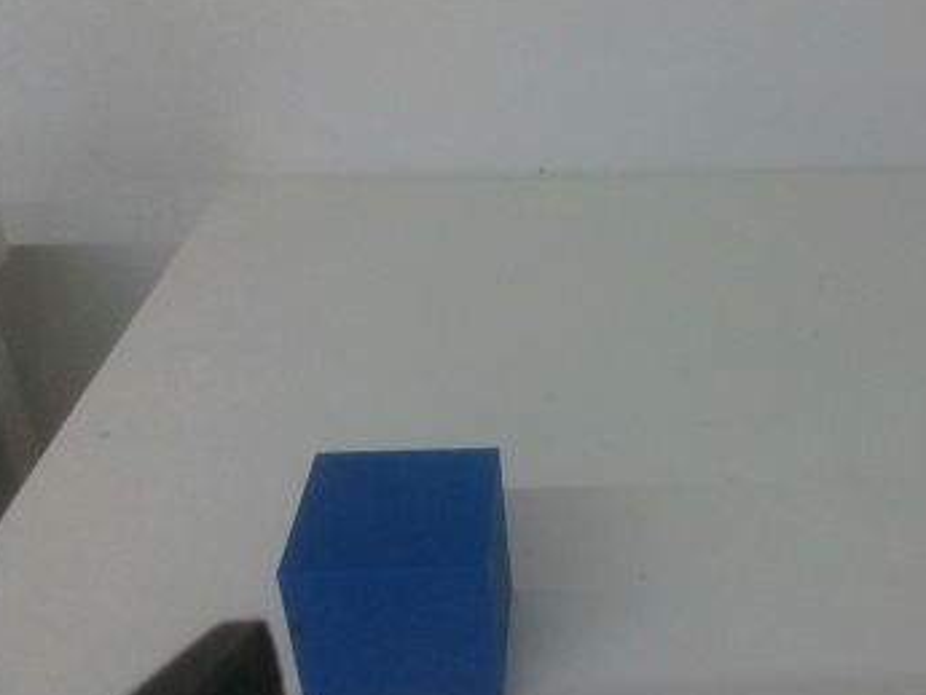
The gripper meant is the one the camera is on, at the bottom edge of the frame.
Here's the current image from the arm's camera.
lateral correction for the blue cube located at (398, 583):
Left.
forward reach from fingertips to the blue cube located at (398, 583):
159 millimeters.
